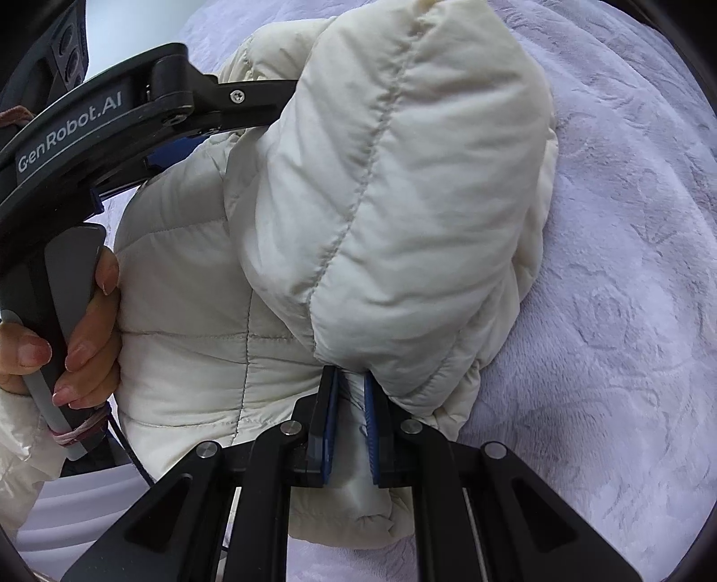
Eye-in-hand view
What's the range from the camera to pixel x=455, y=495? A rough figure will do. 5 cm
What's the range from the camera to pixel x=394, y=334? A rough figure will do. 8 cm
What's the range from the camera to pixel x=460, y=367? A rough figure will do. 9 cm
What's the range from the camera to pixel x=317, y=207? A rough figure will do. 8 cm
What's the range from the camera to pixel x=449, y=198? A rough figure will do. 6 cm
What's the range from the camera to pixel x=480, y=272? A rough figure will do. 7 cm
